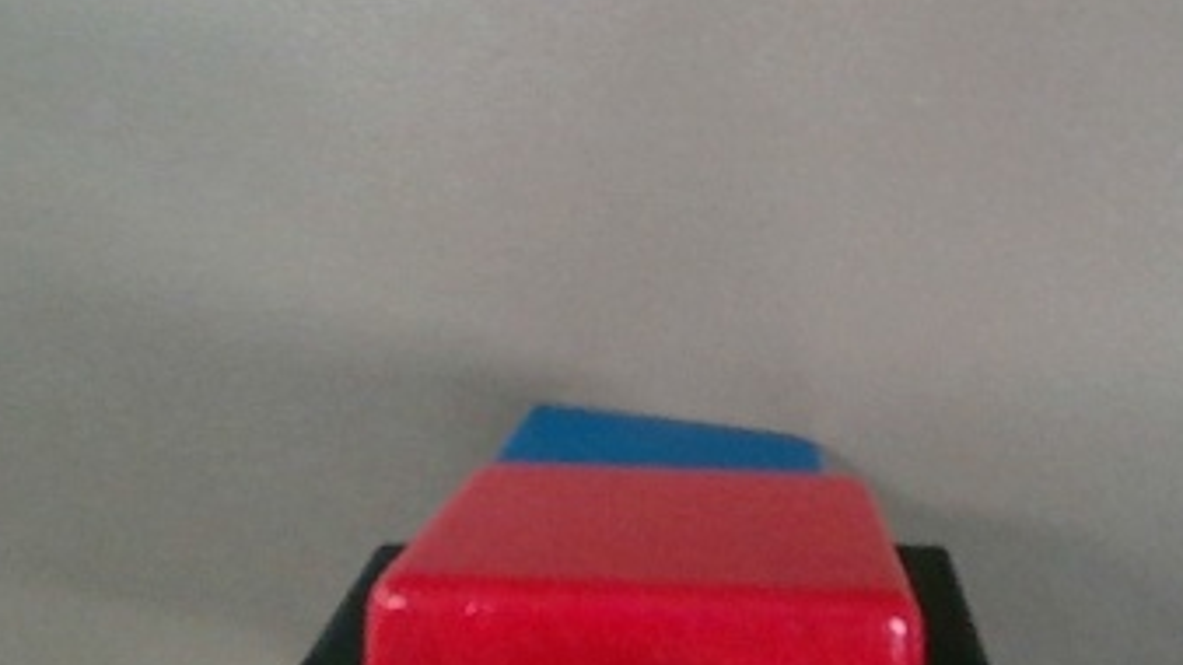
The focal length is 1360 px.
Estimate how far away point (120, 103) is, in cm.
23.2
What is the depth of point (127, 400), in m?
0.232
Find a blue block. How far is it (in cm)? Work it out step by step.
Pixel: (561, 432)
Edges: (517, 432), (814, 443)
Apparent size = sqrt((814 - 517)^2 + (443 - 432)^2) = 297 px
Real size: about 5.0 cm
Distance from the camera = focal length * real size / apparent size = 1360 * 5.0 / 297 = 22.9 cm
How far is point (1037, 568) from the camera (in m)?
0.233
